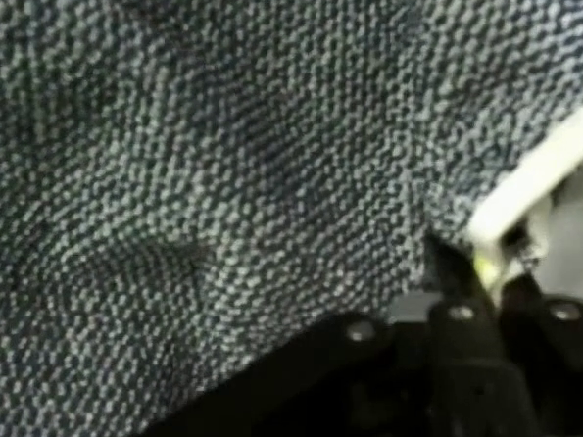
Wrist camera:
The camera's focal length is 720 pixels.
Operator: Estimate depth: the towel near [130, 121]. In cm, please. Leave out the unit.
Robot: 16.9
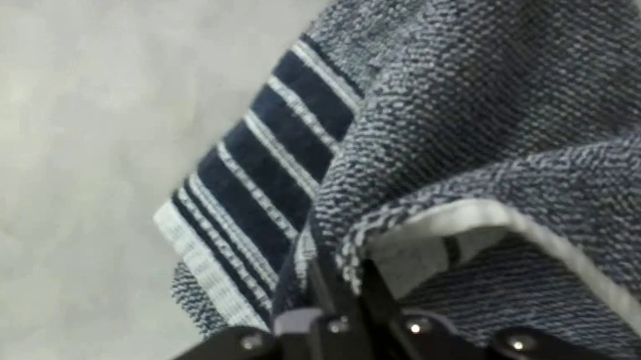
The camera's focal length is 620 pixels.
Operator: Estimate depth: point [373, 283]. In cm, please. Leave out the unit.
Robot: 15.2
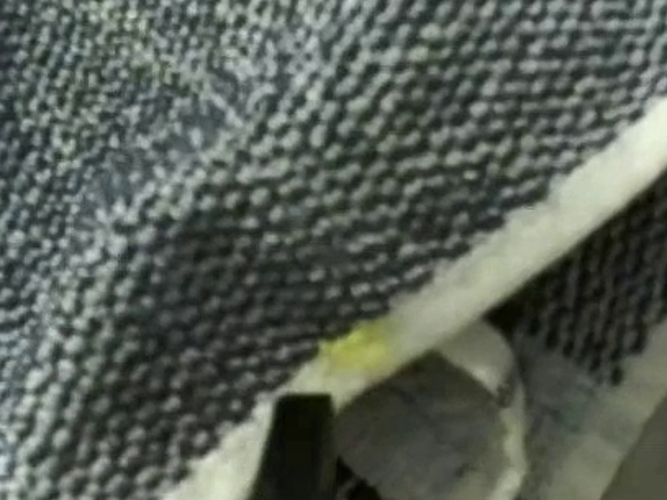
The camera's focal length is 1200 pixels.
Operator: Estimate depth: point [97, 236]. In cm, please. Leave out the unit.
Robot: 16.5
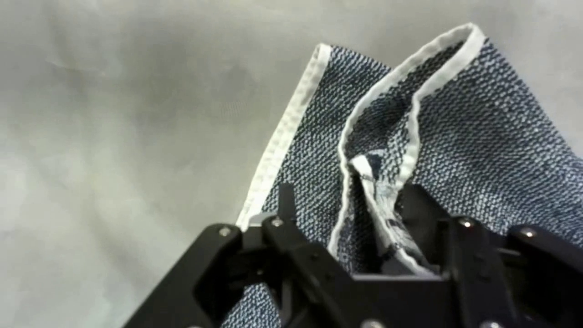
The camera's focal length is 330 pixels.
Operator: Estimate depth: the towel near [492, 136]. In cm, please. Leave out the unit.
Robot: 19.6
